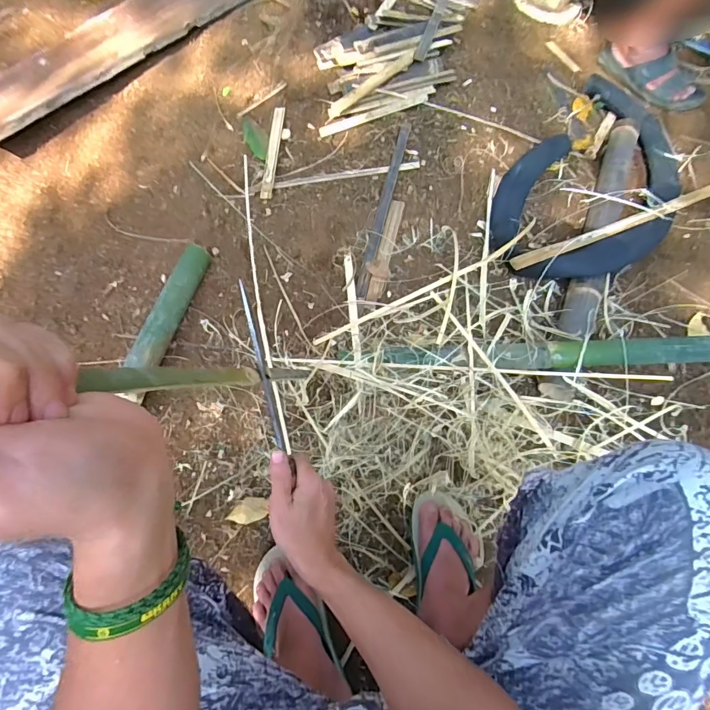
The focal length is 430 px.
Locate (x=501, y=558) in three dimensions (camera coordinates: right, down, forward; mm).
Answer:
(171, 238, 505)

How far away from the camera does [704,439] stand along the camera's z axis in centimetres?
80.6

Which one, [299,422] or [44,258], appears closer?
[299,422]

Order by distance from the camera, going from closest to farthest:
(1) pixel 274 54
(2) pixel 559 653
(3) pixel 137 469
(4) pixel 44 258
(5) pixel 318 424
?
(3) pixel 137 469, (2) pixel 559 653, (5) pixel 318 424, (4) pixel 44 258, (1) pixel 274 54

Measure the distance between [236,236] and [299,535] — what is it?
68.3 centimetres

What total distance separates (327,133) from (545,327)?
65.9 cm

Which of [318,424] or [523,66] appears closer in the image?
[318,424]

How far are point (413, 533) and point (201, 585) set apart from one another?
34.2cm

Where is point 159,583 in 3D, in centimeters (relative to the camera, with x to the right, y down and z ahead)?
(-9.7, 11.4, 21.4)

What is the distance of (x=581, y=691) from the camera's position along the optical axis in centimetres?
36.3

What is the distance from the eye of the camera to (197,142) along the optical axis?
1.042 m

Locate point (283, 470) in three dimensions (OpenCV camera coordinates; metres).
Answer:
(-0.080, 0.130, 0.482)

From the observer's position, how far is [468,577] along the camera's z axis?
26.32 inches

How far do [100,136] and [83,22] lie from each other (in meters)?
0.500

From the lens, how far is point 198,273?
874 millimetres

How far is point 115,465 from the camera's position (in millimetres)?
168

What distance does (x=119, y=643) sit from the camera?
21.4 cm

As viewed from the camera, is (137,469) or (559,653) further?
(559,653)

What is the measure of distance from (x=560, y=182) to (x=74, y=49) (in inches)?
51.75

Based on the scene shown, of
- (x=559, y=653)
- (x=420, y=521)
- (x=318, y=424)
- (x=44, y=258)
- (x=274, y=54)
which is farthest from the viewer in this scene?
(x=274, y=54)

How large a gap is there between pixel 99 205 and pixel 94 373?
0.951 meters

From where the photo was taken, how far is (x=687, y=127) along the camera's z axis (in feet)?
3.636

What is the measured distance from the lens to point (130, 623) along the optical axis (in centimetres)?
20.8
